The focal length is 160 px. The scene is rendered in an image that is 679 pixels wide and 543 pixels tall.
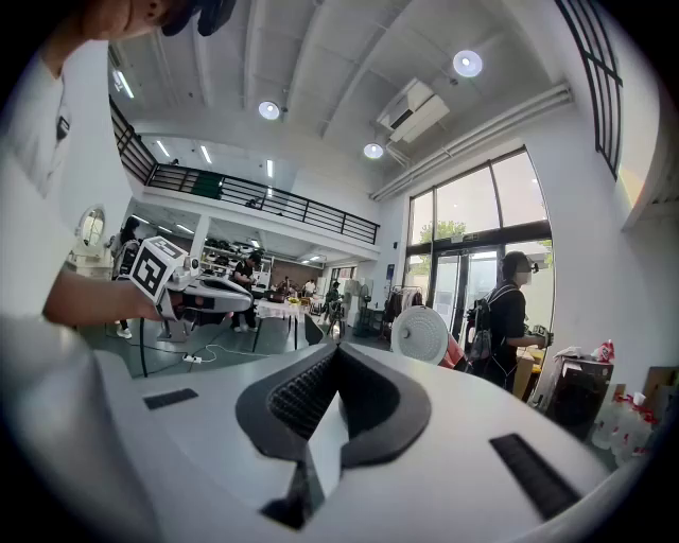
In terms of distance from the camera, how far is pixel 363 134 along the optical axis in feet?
13.332

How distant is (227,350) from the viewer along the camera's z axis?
1.859m

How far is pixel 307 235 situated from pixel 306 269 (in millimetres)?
3164

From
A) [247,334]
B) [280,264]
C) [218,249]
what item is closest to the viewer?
[247,334]

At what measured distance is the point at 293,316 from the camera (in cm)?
241.1

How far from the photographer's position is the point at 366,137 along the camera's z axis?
4.148m

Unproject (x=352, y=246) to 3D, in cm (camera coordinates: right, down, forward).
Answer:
(39.2, -58.1, 488.4)

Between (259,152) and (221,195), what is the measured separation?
1.808 metres

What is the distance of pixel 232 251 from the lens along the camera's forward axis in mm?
3703

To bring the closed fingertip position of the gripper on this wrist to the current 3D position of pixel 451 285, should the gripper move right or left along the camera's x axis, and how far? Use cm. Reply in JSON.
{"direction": "right", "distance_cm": 243.3}

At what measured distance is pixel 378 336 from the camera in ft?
13.357

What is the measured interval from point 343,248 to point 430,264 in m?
2.461

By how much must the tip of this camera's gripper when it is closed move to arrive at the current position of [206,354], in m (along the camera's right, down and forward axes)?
(-1.730, 1.111, 1.448)

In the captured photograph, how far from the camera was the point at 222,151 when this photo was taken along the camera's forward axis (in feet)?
13.672

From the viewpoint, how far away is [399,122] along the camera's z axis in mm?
2523

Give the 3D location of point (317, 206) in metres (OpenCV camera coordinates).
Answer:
(-0.687, -1.827, 4.740)

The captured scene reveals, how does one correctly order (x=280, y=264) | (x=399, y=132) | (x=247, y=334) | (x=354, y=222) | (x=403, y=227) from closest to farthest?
1. (x=247, y=334)
2. (x=399, y=132)
3. (x=403, y=227)
4. (x=354, y=222)
5. (x=280, y=264)

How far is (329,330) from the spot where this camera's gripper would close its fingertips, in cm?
405.4

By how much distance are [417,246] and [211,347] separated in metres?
4.916

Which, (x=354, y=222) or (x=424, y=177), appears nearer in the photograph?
(x=424, y=177)

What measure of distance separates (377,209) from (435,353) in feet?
18.904

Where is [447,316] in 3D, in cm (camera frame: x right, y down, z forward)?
(230.4, 110.4, 297.8)

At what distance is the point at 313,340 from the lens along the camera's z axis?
5.973ft

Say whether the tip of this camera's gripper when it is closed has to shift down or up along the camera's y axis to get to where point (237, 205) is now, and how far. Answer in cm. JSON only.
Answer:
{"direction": "up", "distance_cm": 161.0}

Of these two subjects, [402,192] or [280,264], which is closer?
[402,192]

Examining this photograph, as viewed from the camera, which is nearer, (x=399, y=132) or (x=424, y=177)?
(x=399, y=132)

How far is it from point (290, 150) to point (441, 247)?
5286 mm
